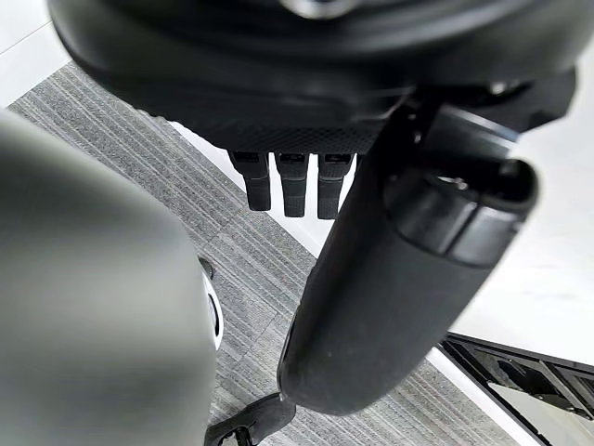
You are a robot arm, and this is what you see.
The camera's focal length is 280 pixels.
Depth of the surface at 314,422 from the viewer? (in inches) 23.4
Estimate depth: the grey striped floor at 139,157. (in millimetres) 559
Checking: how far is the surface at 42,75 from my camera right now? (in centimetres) 51.7
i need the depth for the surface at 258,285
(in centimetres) 59.6
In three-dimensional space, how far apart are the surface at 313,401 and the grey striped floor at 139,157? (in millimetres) 635
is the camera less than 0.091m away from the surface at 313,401 yep
